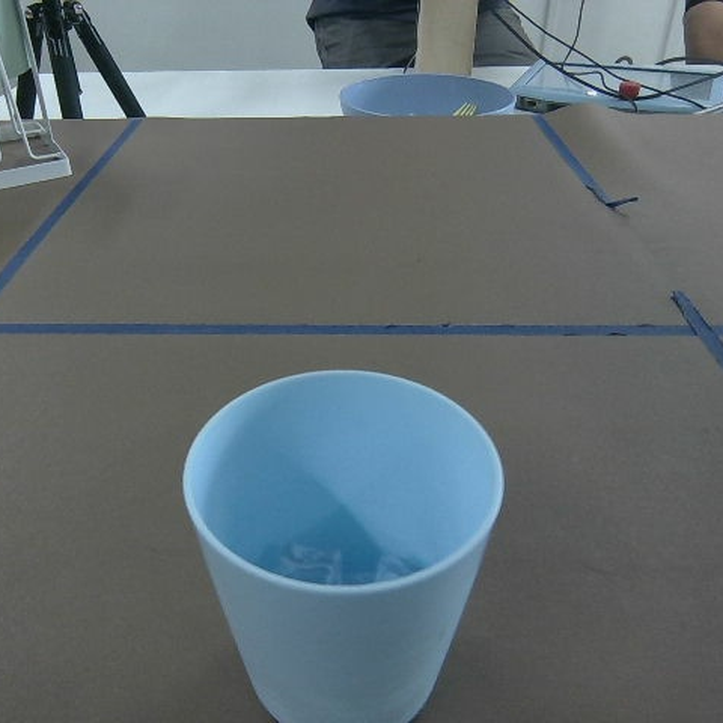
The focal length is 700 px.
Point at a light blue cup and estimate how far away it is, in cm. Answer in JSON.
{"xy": [344, 490], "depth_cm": 21.5}
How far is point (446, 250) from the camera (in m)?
0.455
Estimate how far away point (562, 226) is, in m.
0.482
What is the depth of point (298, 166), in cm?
58.9
